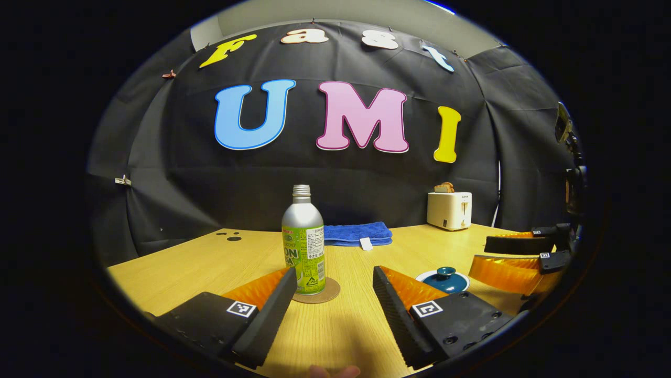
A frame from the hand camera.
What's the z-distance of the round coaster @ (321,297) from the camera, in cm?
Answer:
approximately 20.7 centimetres
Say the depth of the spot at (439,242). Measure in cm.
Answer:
approximately 44.3 centimetres
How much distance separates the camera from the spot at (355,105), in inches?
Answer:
approximately 19.9 inches
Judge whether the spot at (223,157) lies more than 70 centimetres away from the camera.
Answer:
no
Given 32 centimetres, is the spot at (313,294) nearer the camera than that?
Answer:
yes
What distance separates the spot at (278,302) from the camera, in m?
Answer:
approximately 0.080 metres
